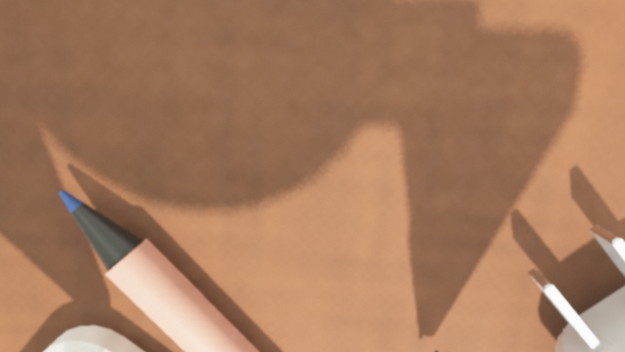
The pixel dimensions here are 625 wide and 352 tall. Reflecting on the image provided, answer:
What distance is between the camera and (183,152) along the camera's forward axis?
77mm

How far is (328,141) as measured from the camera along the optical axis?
75mm

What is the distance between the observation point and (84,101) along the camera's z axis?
0.247ft

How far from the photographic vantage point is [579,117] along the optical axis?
0.236 ft

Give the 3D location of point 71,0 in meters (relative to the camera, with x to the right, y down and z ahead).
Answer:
(-0.041, -0.030, 0.071)

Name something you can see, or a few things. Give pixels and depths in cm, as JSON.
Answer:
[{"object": "charger", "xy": [621, 327], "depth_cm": 7.1}]

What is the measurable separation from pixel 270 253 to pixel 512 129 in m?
0.05

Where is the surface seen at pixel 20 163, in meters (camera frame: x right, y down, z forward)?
(-0.055, -0.002, 0.079)

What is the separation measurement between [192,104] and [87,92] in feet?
0.06

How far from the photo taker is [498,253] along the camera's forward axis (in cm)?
7.9

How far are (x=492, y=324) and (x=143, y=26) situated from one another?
0.09 meters

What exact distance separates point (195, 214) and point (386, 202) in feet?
0.12

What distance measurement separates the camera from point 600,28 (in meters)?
0.07

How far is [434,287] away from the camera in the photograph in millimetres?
81

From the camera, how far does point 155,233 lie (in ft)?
0.27
